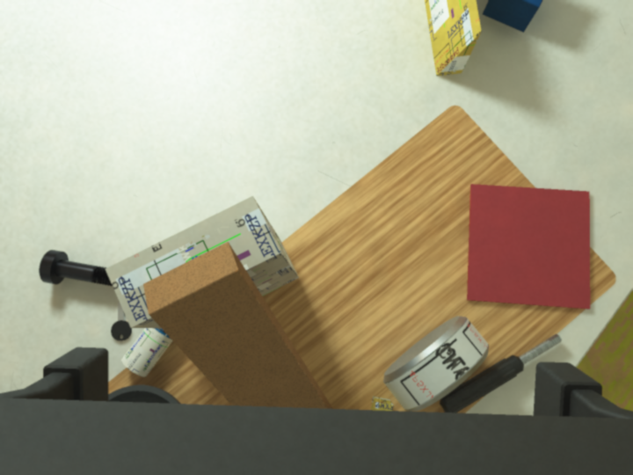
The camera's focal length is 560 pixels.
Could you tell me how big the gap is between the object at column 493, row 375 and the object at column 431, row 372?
13mm
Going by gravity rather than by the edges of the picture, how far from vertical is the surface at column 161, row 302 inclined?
55°
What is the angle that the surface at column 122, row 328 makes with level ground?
0°
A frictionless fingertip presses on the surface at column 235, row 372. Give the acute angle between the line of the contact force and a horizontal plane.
36°
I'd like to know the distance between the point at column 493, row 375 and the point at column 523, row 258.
108mm
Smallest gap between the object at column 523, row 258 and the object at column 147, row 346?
256mm
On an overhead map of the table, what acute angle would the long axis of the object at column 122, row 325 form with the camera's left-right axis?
78°
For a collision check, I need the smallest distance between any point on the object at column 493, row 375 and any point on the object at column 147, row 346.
234mm
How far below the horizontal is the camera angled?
80°
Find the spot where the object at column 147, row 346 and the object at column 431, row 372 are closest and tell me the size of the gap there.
182mm
